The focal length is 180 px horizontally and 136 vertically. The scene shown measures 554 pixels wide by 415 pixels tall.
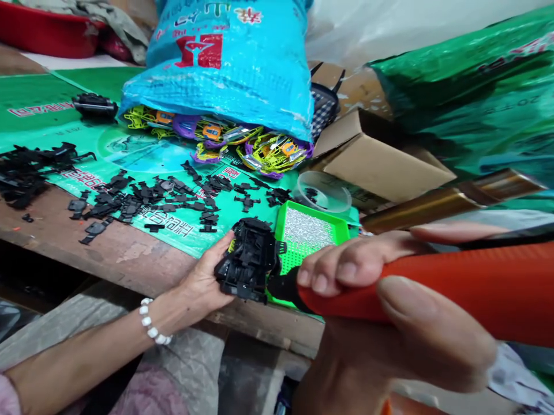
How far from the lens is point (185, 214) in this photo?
290 millimetres

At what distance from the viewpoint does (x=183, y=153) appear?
38.4 cm

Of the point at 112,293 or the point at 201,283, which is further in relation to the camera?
the point at 112,293

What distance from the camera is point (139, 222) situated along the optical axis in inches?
9.42

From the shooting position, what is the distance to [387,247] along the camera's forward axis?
0.11m

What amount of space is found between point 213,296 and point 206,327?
0.588 feet

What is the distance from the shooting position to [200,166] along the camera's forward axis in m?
0.38

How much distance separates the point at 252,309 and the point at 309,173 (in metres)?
0.41

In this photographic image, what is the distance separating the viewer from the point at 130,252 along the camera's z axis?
211mm

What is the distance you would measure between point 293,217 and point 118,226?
32.5 cm

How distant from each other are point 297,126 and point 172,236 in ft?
1.38

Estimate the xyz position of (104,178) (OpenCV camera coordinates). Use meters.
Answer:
(-0.297, -0.070, 0.247)

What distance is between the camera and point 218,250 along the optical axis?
226 millimetres

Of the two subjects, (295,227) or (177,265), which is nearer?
(177,265)

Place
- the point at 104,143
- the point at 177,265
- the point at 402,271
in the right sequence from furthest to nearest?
the point at 104,143 → the point at 177,265 → the point at 402,271

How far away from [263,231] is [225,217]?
0.08 metres

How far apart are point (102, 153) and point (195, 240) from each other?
29.7 cm

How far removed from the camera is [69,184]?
0.21 meters

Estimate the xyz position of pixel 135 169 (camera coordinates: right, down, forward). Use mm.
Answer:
(-272, -101, 292)

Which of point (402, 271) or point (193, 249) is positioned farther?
point (193, 249)

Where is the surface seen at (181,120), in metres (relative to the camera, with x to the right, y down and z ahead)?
(-0.197, -0.244, 0.340)

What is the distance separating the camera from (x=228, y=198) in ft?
1.19

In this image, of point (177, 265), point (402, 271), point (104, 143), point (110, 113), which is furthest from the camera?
point (110, 113)
